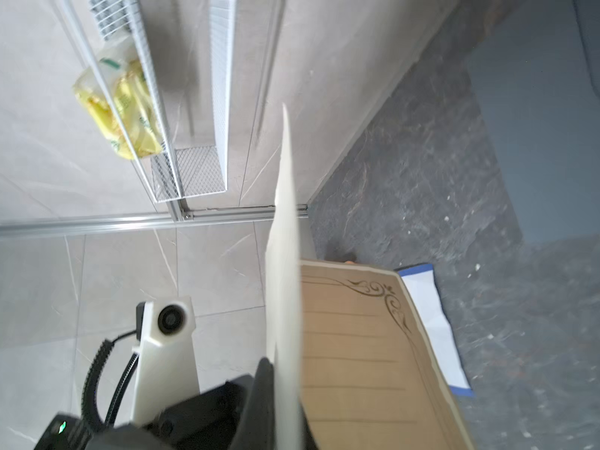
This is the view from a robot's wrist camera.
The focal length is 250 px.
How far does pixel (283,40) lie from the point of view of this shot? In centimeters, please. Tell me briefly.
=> From the viewpoint of this photo, pixel (283,40) is 36.2 cm away.
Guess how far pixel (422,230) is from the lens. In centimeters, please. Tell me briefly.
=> The depth of pixel (422,230) is 41.0 cm.
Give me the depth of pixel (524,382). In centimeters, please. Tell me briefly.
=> Seen from the camera, pixel (524,382) lies at a depth of 29.9 cm.
